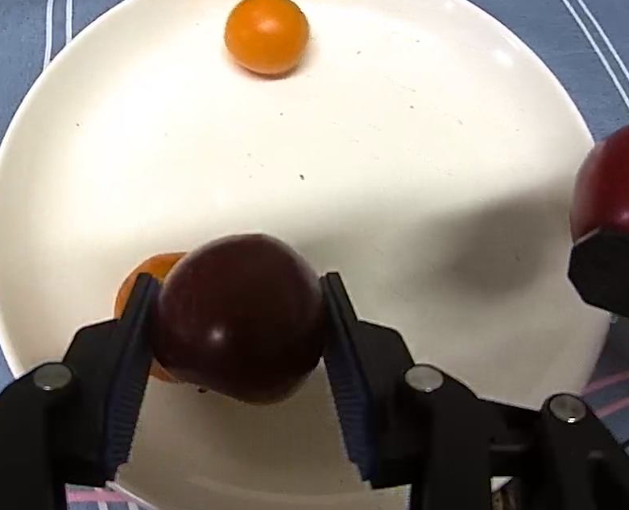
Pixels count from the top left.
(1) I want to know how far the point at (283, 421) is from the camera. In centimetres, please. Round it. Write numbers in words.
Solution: Seventeen centimetres.
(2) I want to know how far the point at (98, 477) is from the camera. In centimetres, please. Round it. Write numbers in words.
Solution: Seven centimetres.
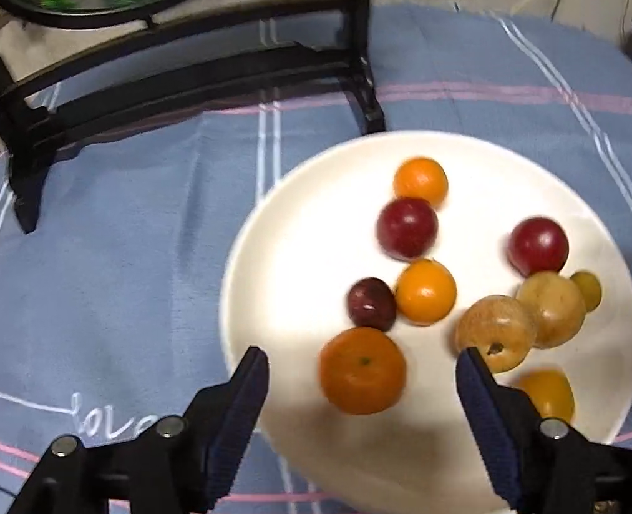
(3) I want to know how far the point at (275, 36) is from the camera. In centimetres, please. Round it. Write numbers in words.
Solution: Forty-one centimetres.
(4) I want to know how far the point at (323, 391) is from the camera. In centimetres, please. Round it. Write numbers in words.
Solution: Eighteen centimetres.
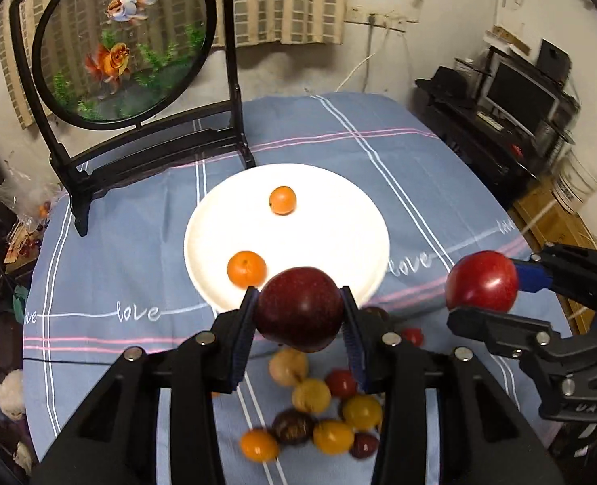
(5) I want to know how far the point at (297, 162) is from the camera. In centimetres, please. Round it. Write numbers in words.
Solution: Forty-one centimetres.
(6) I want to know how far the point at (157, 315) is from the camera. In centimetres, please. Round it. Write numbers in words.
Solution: Twenty-six centimetres.
